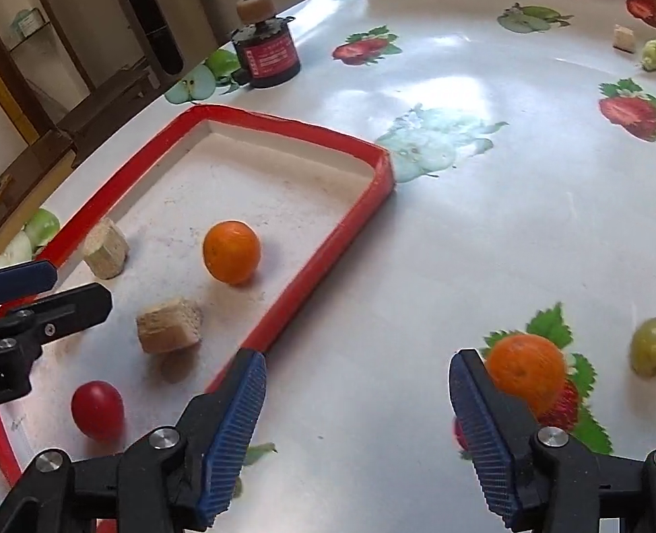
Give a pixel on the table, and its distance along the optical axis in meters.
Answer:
(513, 205), 0.223 meters

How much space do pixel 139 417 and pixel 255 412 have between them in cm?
13.2

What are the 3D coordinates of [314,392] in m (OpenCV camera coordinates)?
(-0.007, 0.060, 0.192)

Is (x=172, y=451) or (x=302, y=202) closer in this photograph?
(x=172, y=451)

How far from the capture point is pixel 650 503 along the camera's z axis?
0.05 meters

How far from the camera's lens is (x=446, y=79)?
1.027 feet

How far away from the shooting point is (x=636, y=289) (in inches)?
6.77

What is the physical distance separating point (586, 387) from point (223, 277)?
194 mm

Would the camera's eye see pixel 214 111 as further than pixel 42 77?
No

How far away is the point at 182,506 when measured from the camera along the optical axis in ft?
0.21

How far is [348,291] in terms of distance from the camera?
220 mm

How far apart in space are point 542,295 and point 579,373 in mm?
45

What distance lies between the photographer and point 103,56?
1.69 m

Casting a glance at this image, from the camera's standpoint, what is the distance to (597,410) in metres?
0.15

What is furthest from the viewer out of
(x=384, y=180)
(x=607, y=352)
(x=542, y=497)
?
(x=384, y=180)

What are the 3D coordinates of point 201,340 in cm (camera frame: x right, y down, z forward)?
(-7.1, 4.2, 22.2)

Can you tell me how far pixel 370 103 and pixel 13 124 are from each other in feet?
6.62

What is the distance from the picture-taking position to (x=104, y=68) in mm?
1721
